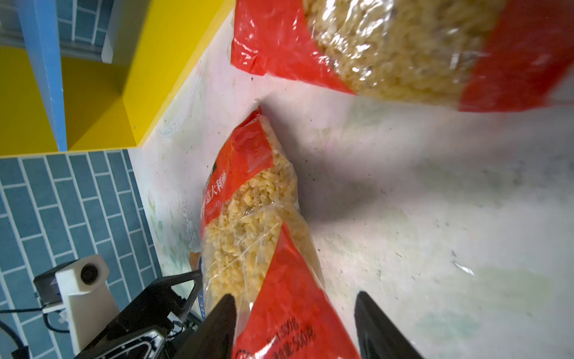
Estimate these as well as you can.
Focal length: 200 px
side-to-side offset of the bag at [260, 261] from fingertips Laterally, the bag at [260, 261] lies away from the gripper tips by 2.1 cm left.
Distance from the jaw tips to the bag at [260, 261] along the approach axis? Moving straight along its axis, the tool tip reaches the level of the bag at [260, 261] after 4.4 cm.
